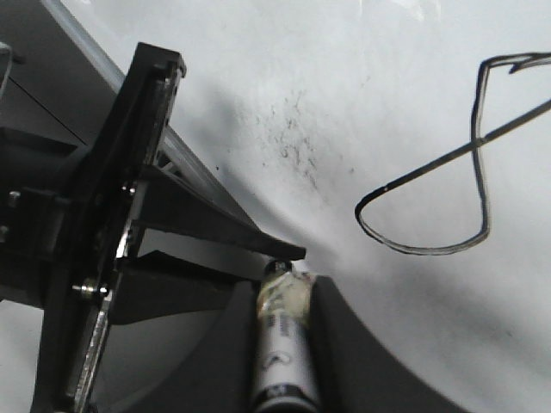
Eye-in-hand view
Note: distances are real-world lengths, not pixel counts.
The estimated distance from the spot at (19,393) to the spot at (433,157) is 47.5 centimetres.
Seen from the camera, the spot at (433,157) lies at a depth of 17.7 centimetres.
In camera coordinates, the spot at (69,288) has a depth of 15.2 centimetres.
